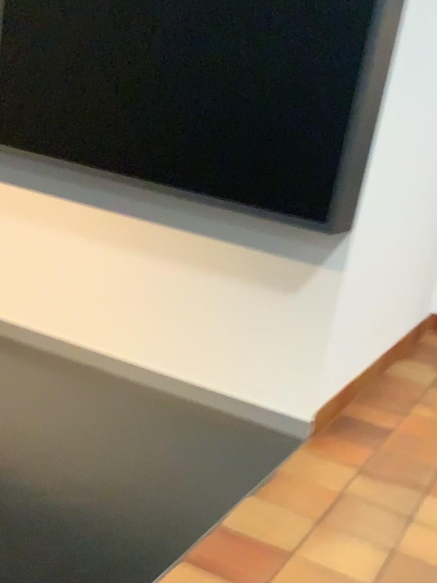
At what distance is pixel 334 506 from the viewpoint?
2871mm

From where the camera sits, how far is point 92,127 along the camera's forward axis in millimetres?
3199

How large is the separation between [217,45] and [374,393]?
1.98 metres

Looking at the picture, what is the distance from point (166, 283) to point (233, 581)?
1423 mm

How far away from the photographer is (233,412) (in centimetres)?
340

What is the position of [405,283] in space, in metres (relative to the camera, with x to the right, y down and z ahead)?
(1.00, -0.04, 4.47)

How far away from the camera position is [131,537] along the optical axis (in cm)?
244

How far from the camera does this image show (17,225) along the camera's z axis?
3712 millimetres

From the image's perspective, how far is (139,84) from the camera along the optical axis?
3.09m

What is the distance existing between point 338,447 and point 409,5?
1707 mm

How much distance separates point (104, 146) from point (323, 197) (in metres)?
0.89

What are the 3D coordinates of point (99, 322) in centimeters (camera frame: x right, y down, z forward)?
(-51, 14, 359)

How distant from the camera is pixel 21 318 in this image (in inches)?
148

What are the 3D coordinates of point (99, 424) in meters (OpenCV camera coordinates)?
(-0.46, 0.52, 3.22)

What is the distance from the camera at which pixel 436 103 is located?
416 centimetres

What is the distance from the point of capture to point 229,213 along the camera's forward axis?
302 cm
